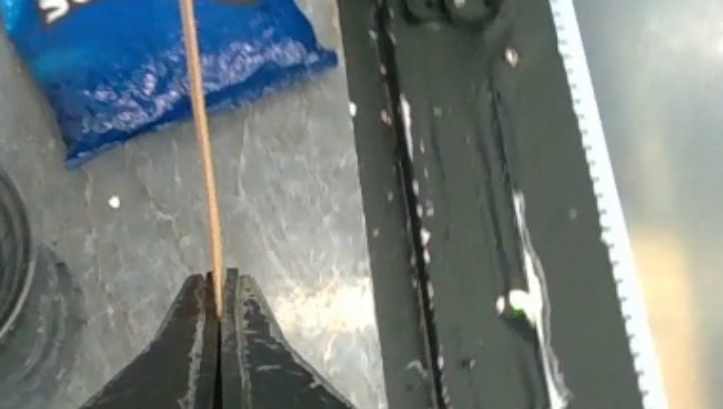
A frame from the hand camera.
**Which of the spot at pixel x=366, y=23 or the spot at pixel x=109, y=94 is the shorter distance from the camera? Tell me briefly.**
It looks like the spot at pixel x=109, y=94 is nearer.

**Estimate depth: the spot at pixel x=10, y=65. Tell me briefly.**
Roughly 49.4 cm from the viewpoint.

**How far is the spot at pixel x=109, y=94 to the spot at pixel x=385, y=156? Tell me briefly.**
Around 18.1 cm, point to point.

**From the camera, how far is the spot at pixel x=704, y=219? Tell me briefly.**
54.9 cm from the camera.

